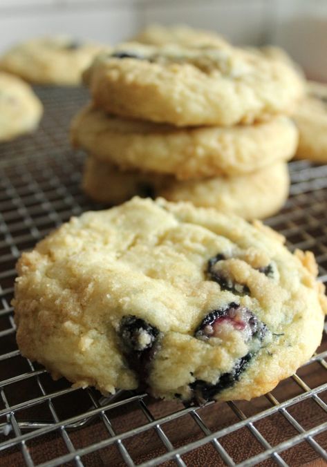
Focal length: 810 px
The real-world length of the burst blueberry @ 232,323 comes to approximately 0.6 in.
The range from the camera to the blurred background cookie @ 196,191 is 10.5 in.
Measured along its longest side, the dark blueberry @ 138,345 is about 0.7 in.
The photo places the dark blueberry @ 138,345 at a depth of 7.3 in.
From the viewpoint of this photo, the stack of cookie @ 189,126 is 10.2 in away.
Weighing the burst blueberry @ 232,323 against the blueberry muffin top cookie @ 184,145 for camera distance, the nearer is the burst blueberry.
